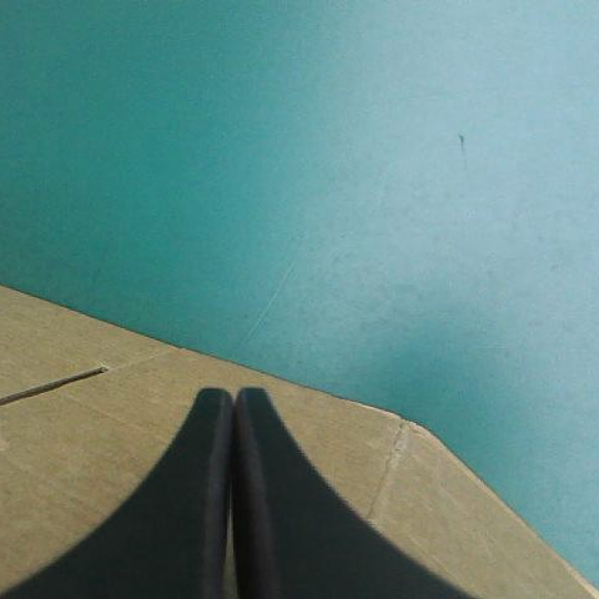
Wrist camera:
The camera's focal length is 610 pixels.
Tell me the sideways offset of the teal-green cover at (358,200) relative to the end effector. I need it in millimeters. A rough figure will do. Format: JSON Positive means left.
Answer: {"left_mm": -53}
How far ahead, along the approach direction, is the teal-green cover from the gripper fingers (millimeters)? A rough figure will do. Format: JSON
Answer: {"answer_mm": 147}
